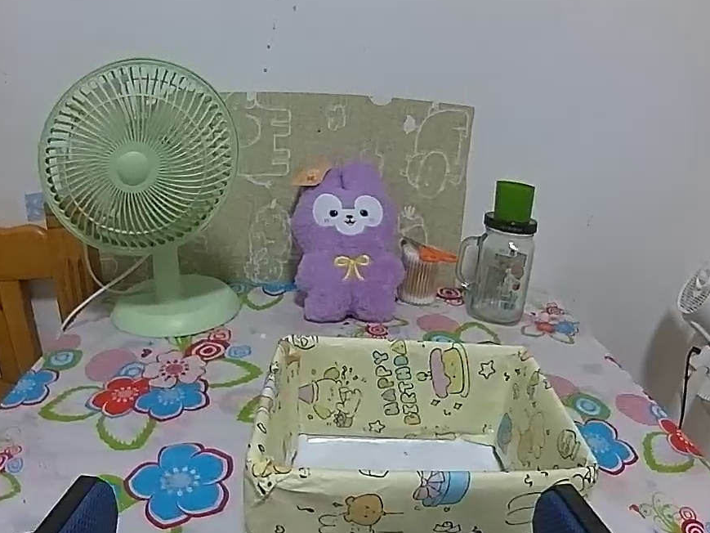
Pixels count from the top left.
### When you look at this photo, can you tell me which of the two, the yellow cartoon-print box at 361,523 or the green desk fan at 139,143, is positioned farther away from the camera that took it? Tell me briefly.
Farther: the green desk fan

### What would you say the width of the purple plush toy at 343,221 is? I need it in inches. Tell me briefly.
Somewhere near 4.9 in.

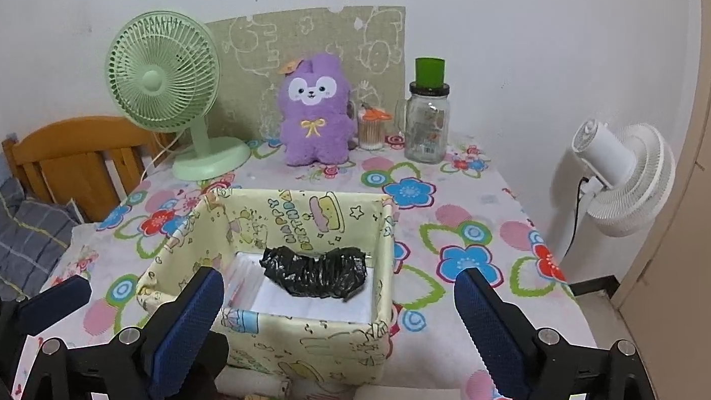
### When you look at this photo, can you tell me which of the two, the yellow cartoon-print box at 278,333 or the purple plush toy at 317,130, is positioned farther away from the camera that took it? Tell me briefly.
Farther: the purple plush toy

